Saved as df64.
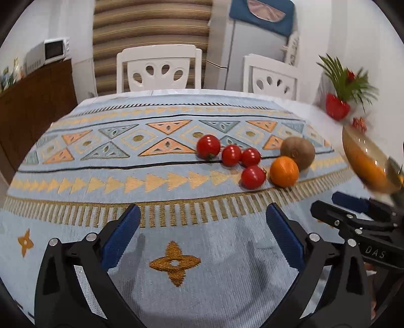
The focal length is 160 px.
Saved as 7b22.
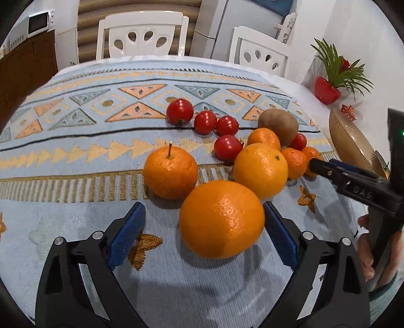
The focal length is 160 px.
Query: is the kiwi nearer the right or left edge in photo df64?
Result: right
